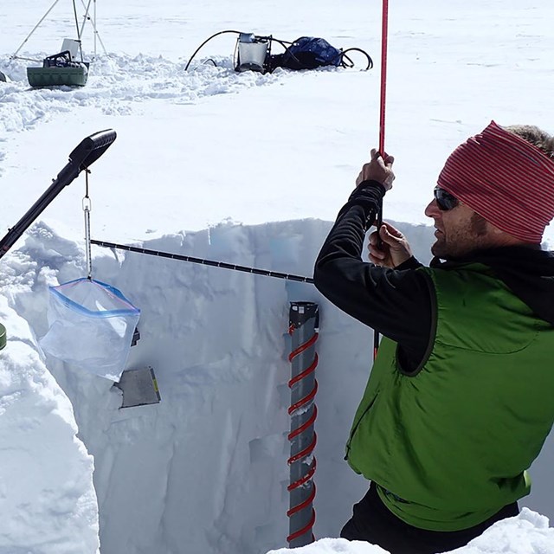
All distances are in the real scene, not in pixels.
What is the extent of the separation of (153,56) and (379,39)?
18.1ft

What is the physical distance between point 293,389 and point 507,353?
1.87m

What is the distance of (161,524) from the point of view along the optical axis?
321cm

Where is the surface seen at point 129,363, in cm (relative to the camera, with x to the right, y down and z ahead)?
(-63, 37, 304)

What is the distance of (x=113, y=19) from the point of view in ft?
70.4

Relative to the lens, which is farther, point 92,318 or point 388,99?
point 388,99

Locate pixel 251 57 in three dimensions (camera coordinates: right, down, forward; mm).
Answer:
(-355, -3048, 9805)

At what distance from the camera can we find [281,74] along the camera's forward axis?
9.69 meters

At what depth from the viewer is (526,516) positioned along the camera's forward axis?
50.2 inches

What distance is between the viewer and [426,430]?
165 cm

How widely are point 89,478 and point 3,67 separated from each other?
9309 mm

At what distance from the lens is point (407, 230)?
11.1ft

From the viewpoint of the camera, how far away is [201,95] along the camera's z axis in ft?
26.6

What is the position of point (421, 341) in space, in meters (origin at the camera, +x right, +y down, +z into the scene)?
(0.31, 0.14, 1.51)

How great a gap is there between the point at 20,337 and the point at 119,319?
34cm

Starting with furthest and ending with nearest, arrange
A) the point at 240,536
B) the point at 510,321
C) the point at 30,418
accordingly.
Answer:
1. the point at 240,536
2. the point at 30,418
3. the point at 510,321

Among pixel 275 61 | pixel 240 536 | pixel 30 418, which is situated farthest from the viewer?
pixel 275 61

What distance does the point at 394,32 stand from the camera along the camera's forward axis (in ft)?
52.3

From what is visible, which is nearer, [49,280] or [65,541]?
[65,541]

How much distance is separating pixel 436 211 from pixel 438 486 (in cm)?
66

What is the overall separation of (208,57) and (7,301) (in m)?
9.42

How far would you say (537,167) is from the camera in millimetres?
1508

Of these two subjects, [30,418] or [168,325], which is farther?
[168,325]
